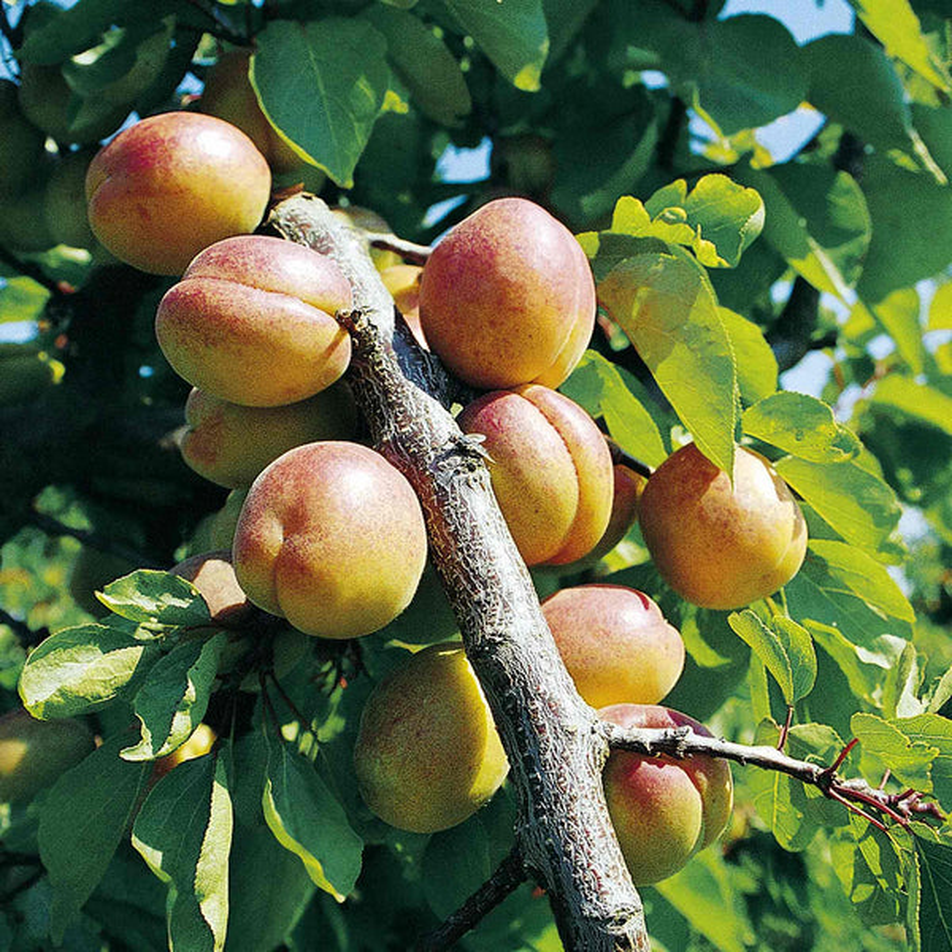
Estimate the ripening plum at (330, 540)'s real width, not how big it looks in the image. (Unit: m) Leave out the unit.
0.045
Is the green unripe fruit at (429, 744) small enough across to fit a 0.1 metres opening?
yes
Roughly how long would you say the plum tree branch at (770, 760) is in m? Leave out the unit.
0.080
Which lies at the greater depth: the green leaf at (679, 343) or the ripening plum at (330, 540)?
green leaf
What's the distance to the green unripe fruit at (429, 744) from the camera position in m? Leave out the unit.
0.371
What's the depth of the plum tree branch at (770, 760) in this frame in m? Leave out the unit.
0.352
